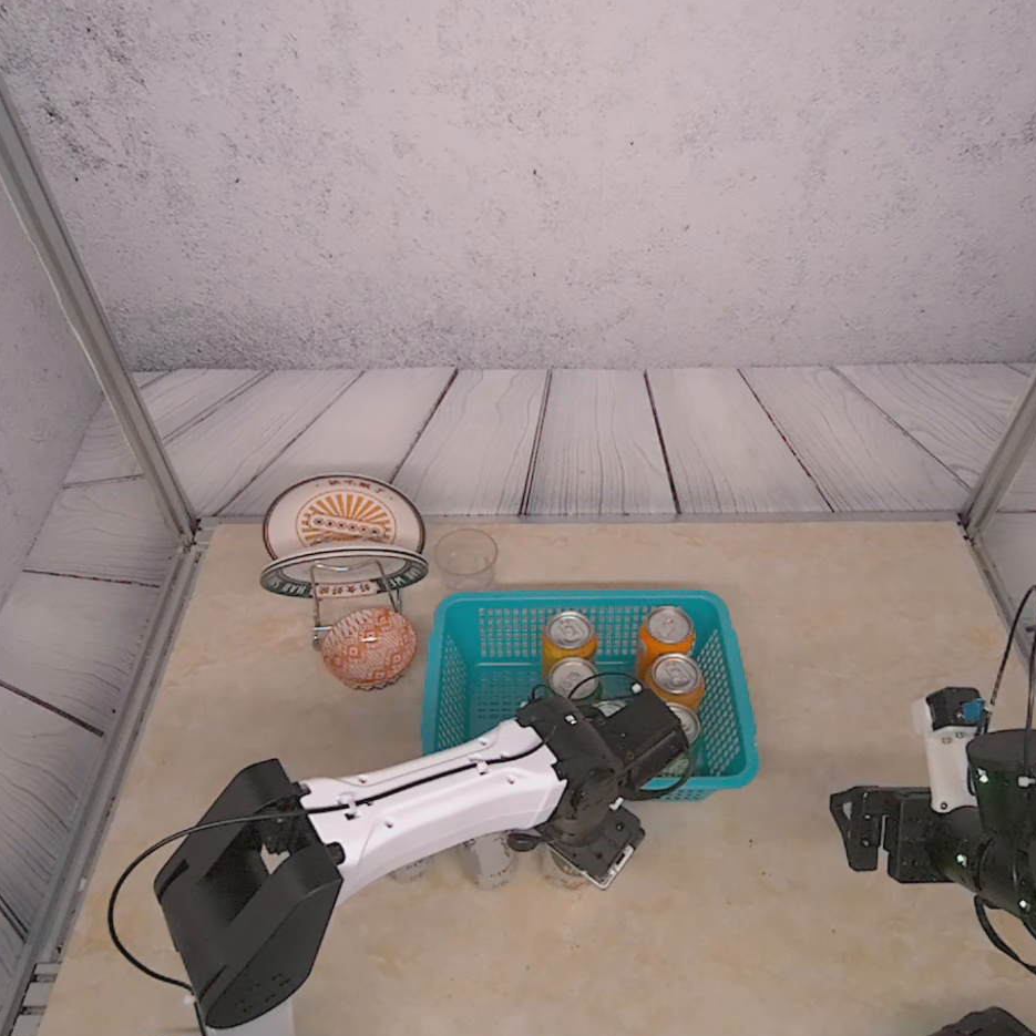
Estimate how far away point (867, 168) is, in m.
0.892
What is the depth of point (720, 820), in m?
0.932
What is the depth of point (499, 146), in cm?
87.5
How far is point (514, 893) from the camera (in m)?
0.880
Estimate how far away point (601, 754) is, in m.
0.600
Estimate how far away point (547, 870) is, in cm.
89.6
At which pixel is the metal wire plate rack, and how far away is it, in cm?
(313, 582), 102.7 cm
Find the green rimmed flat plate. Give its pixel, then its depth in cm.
(335, 572), 100.7 cm
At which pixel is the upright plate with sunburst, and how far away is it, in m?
(326, 510), 1.031 m
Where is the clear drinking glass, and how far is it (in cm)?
(467, 556), 113.5 cm
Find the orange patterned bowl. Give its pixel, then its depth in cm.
(369, 649), 107.7 cm
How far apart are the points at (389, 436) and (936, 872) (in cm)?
84.5
